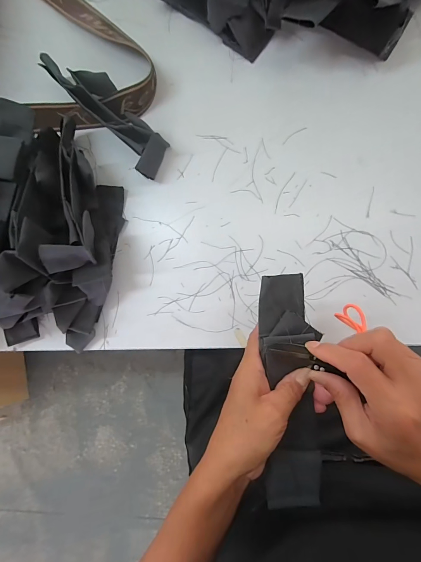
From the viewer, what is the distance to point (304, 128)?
0.368m

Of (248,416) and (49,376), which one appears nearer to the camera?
(248,416)

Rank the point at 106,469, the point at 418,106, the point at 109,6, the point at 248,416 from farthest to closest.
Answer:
the point at 106,469 → the point at 109,6 → the point at 418,106 → the point at 248,416

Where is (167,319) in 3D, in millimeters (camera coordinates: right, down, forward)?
(-57, 51, 384)

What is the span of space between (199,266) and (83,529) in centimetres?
159.1

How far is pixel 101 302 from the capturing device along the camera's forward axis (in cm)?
38.0

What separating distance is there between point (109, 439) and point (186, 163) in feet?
4.166

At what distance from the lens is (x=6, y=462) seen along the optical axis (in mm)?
1369

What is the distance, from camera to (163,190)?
1.288ft

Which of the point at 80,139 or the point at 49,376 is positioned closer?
the point at 80,139

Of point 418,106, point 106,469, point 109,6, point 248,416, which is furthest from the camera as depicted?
point 106,469

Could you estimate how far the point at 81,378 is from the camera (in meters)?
1.264

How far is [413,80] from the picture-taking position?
348 mm

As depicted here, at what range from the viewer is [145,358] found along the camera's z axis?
4.017 feet

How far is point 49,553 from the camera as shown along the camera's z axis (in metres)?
1.371

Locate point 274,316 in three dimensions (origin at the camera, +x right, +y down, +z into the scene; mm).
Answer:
(55, 30, 248)

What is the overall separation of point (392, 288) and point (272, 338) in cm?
20.0

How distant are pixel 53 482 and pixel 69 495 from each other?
9.9 centimetres

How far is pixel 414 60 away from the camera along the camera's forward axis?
35.1cm

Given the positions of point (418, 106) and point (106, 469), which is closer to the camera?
point (418, 106)

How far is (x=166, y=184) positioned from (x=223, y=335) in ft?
0.709

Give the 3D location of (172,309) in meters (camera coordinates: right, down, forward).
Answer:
(-0.050, 0.038, 0.383)

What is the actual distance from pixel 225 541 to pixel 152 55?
554mm
